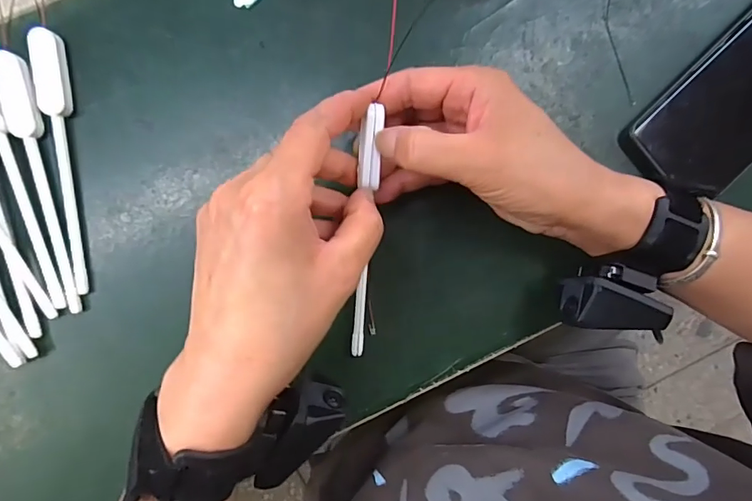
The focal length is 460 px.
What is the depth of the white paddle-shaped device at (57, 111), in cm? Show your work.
Edges: (42, 26), (84, 296)
Real size ≈ 15.6 cm
Apparent size = sqrt((84 - 42)^2 + (296 - 26)^2) = 273 px
Distance = focal length * real size / apparent size = 460 * 15.6 / 273 = 26.3 cm
